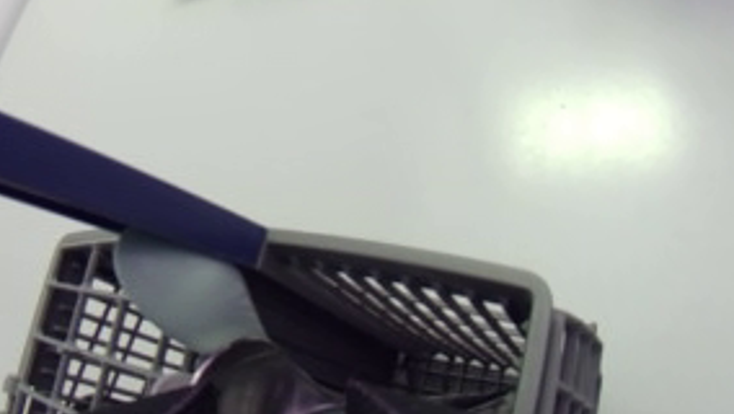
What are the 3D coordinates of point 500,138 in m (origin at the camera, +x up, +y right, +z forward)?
(0.030, 0.059, 0.255)

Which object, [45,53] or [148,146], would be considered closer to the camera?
[148,146]

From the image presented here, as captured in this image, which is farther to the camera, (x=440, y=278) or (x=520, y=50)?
(x=520, y=50)

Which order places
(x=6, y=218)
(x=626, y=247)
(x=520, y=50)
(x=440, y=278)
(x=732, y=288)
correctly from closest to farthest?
(x=440, y=278) → (x=732, y=288) → (x=626, y=247) → (x=520, y=50) → (x=6, y=218)

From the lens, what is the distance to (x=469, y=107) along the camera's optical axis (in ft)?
0.88

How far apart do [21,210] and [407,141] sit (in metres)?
0.32

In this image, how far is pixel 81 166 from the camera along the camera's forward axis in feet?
0.28

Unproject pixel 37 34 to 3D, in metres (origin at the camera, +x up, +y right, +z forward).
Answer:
(0.190, -0.343, 0.533)

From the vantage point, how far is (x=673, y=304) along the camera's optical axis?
195 millimetres

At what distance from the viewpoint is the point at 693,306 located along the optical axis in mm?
192

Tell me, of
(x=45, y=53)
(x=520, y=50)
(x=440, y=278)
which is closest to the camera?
(x=440, y=278)

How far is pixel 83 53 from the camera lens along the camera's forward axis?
1.516 ft

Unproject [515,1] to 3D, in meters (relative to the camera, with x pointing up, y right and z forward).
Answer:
(0.104, 0.078, 0.281)

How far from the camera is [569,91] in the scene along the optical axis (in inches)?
9.76

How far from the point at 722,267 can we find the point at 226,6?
343 mm

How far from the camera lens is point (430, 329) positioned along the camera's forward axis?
0.17 m

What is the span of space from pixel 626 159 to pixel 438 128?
0.09 metres

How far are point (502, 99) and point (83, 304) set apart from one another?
0.20 m

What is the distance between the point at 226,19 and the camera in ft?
1.25

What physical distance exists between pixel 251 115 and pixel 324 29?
6.6cm

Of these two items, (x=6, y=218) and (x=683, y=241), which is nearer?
(x=683, y=241)

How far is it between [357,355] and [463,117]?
0.13m

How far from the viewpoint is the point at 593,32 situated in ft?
0.83
